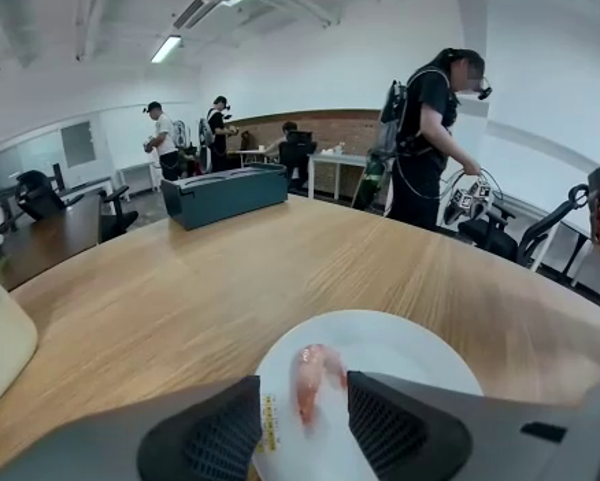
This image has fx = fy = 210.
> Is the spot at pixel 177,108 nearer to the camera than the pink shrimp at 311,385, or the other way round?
The pink shrimp at 311,385 sits closer.
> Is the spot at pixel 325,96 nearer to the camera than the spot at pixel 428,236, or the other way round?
The spot at pixel 428,236 sits closer.
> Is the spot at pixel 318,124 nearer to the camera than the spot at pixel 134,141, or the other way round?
The spot at pixel 318,124 sits closer.
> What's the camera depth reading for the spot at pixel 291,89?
Estimated at 3.20 meters.
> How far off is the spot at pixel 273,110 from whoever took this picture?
The camera is 3.58 meters from the spot at pixel 273,110.
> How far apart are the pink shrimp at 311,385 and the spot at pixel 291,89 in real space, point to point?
About 4.08 meters, straight-line.
